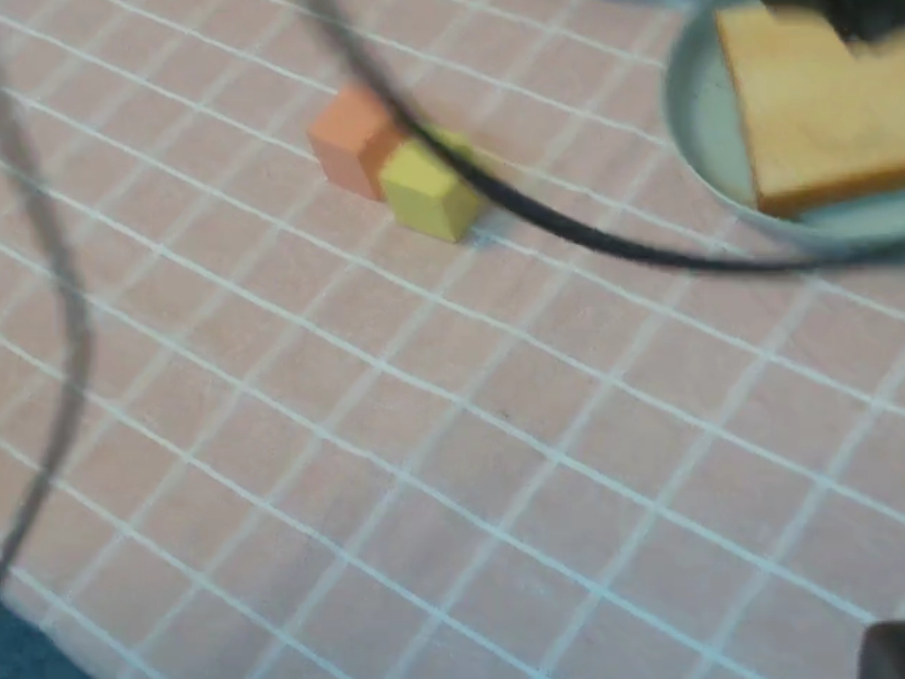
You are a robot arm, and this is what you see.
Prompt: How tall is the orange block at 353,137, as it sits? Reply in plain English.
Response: I'd say 3.4 centimeters.

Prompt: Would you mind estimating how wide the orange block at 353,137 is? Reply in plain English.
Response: I'd estimate 4.0 centimeters.

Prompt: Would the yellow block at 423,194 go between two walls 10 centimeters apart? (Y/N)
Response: Y.

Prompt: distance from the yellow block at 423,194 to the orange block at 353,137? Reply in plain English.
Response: Straight line: 5.0 centimeters.

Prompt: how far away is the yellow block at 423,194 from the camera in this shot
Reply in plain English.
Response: That's 57.6 centimeters.

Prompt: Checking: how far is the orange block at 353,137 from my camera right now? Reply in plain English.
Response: It's roughly 59.9 centimeters from the lens.

